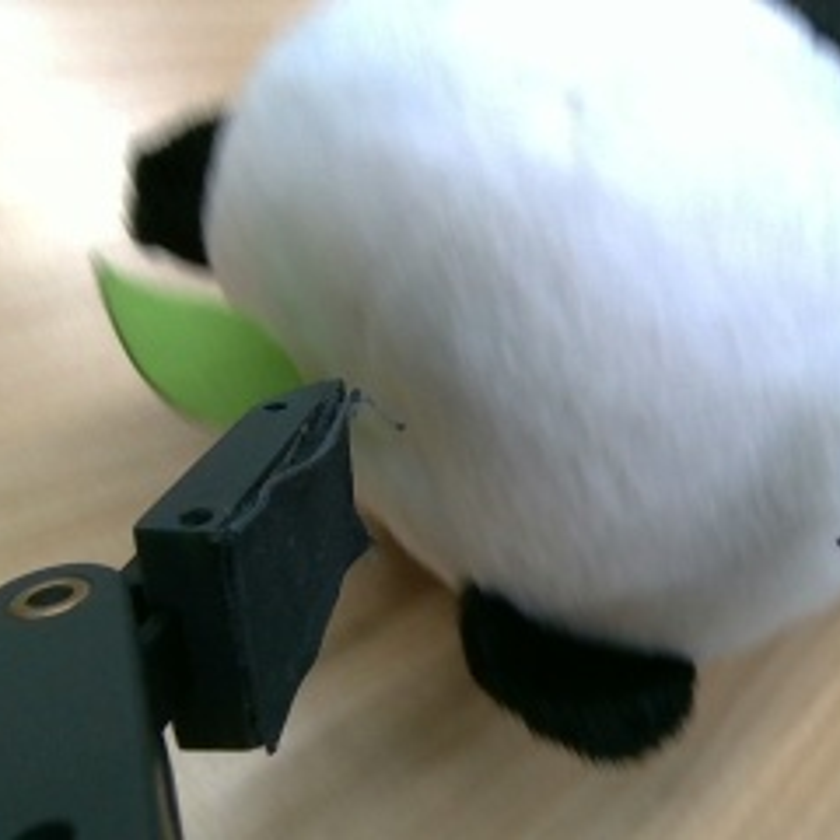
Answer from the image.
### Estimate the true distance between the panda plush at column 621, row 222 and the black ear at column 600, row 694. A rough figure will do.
7 centimetres

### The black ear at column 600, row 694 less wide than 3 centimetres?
Yes

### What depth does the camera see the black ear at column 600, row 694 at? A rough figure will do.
12 centimetres

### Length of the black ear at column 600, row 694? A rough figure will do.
4 centimetres

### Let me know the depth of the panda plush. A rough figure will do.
10 centimetres

